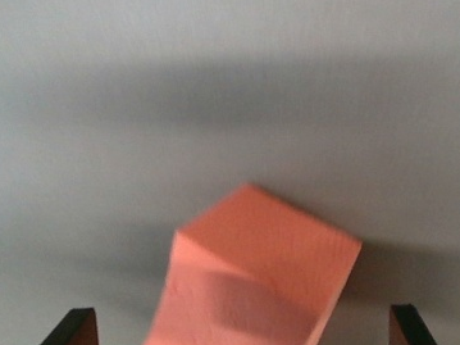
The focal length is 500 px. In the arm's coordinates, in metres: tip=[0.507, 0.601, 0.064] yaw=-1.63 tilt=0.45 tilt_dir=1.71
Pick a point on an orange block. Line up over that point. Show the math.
Orange block: at (249, 325)
Going straight down, the gripper lands at: (253, 306)
Offset right in the picture ≈ -0.002 m
Offset up in the picture ≈ -0.007 m
Picture right, in the arm's axes = (cos(yaw), sin(yaw)) = (cos(-1.63), sin(-1.63)) = (-0.059, -0.998)
Picture up, in the arm's axes = (-sin(yaw), cos(yaw)) = (0.998, -0.059)
Move = offset right × picture right + offset up × picture up = -0.002 × (-0.059, -0.998) + (-0.007) × (0.998, -0.059) = (-0.007, 0.002) m
Goal = tip + move = (0.507, 0.601) + (-0.007, 0.002) = (0.500, 0.603) m
Distance to move = √((-0.007)² + 0.002²) = 0.007 m
Lined up to begin with (within 0.02 m)? 0.007 < 0.02, so yes
